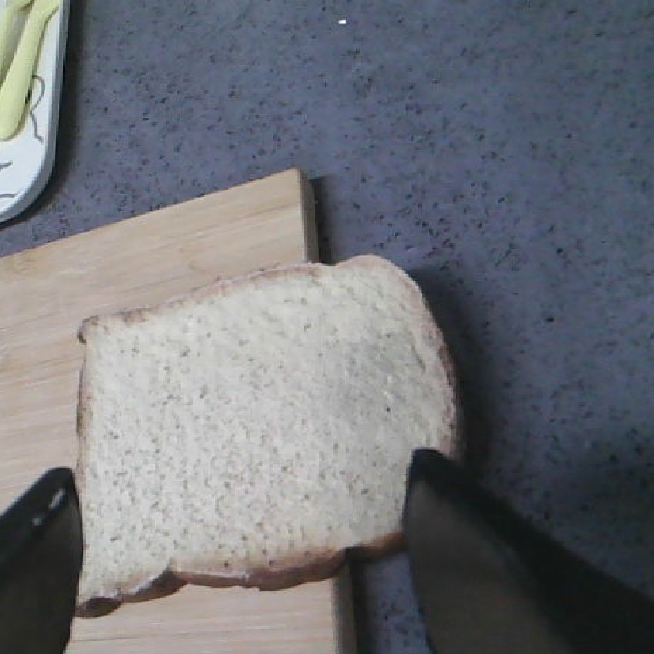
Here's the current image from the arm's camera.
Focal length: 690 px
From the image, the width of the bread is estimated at 13.5 centimeters.
